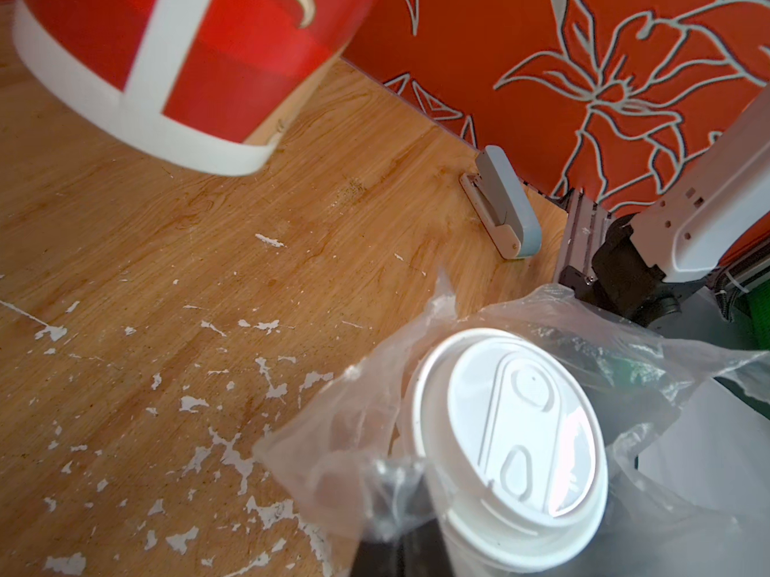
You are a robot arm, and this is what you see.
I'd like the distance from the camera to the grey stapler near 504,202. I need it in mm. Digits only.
510
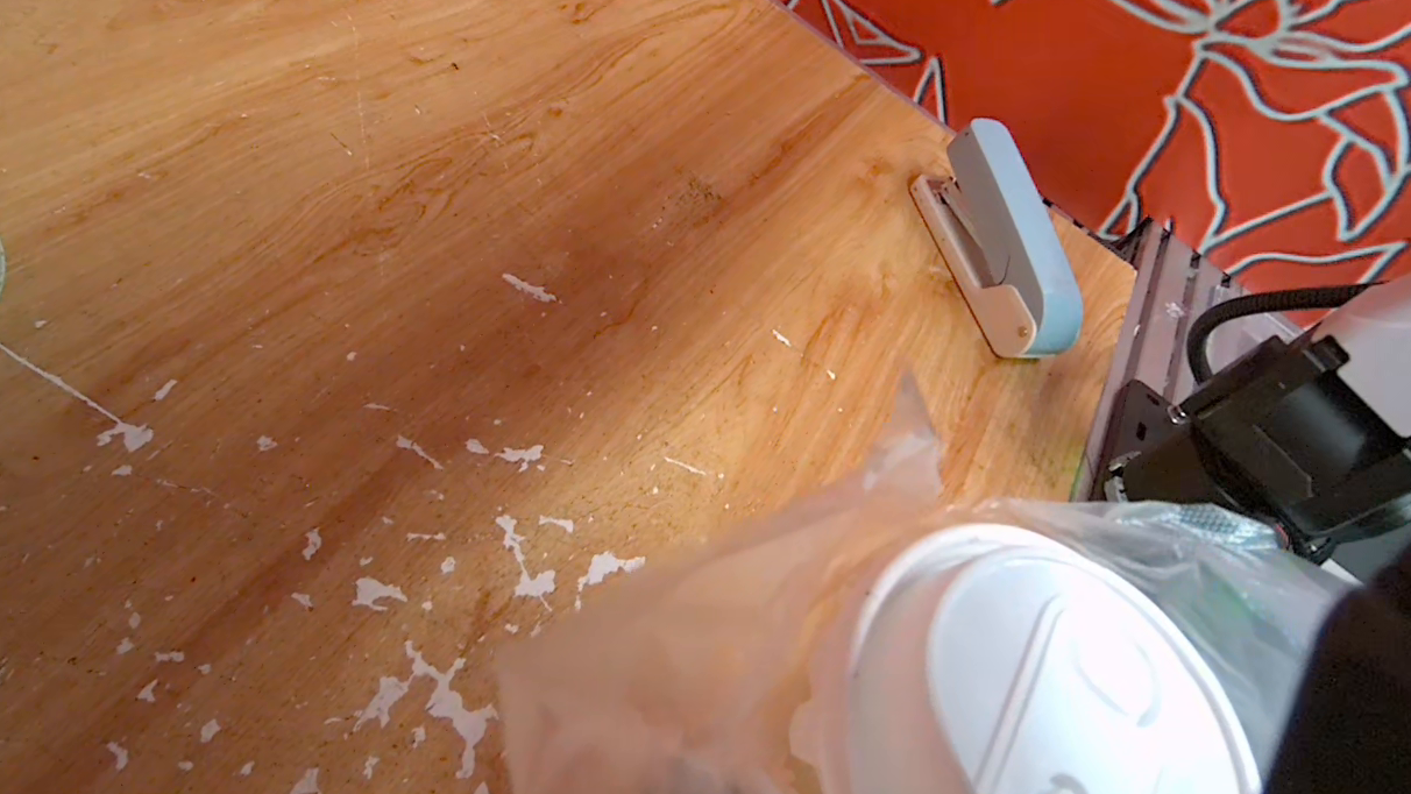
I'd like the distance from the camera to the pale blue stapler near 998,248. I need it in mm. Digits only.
500
